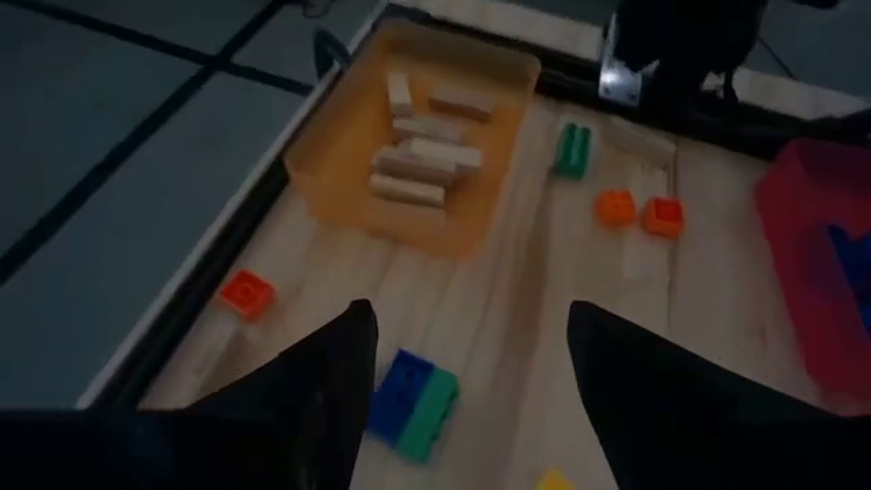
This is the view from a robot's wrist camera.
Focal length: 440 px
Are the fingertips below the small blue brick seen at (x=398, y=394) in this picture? no
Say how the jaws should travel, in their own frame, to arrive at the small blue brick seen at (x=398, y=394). left: 0.040 meters / down: 0.154 meters / forward: 0.170 meters
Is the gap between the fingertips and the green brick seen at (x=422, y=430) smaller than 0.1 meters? no
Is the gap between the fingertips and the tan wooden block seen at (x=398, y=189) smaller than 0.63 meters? yes
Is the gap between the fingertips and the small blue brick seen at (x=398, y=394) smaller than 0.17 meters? no
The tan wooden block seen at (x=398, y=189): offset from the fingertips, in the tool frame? left: 0.050 meters / down: 0.035 meters / forward: 0.319 meters
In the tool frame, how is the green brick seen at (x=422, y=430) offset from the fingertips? left: 0.022 meters / down: 0.166 meters / forward: 0.146 meters
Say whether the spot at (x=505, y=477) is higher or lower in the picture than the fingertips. lower
